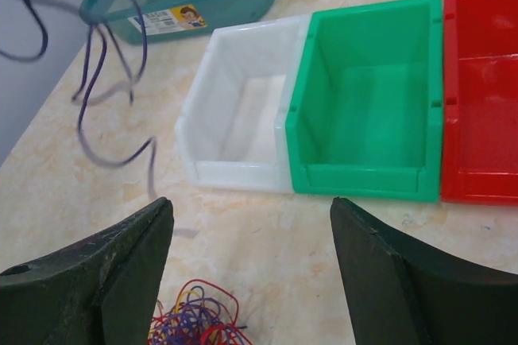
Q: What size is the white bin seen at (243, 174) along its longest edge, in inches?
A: About 7.2in
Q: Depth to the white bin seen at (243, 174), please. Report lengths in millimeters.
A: About 336mm
